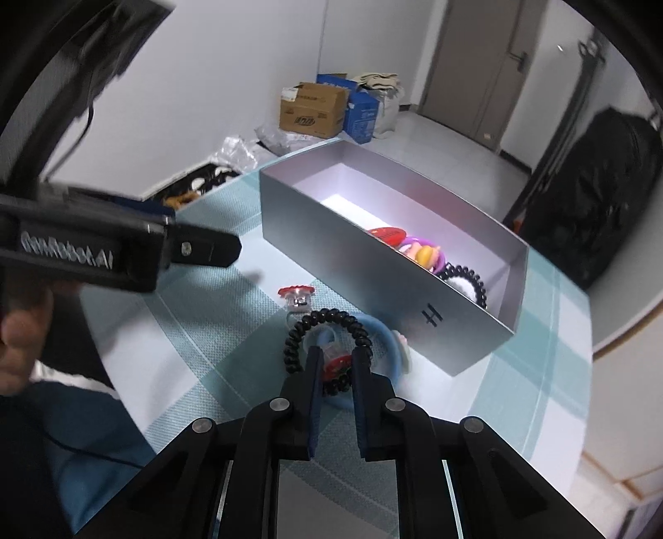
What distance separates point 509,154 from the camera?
168.2cm

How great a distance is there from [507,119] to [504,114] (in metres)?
0.05

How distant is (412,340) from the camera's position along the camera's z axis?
155 millimetres

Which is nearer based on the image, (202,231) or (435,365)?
(202,231)

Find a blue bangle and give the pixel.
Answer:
[385,336]

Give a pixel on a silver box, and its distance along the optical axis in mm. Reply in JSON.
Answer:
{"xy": [352, 265], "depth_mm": 149}

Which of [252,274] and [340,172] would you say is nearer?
[252,274]

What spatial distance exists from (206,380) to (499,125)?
2.55 m

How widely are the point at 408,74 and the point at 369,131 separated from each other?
1141 mm

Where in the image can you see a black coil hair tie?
[298, 332]

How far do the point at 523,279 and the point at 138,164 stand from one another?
1079mm

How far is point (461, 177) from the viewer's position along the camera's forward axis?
1.26 metres

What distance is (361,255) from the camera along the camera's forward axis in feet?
0.45

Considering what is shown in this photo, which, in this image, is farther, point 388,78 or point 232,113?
point 388,78

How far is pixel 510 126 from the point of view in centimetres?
150.1

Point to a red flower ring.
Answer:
(296, 297)

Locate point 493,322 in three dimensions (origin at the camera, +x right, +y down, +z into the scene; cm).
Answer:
(7.5, 1.7, 10.7)

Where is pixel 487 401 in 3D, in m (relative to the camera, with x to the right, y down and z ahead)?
(0.104, 0.079, 0.142)

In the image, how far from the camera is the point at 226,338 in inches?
5.78

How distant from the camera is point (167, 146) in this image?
2.280ft

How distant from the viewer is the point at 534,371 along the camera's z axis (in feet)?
0.52
